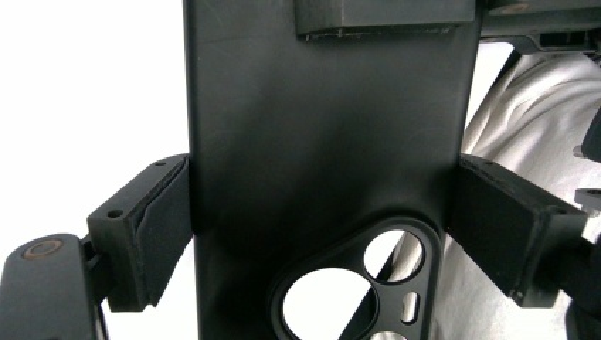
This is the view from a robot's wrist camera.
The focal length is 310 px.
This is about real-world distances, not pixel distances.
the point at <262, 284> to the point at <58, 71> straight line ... 4.9 in
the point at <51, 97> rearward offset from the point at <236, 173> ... 2.0 in
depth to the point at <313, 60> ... 2.9 in
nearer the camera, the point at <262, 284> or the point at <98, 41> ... The point at <262, 284>
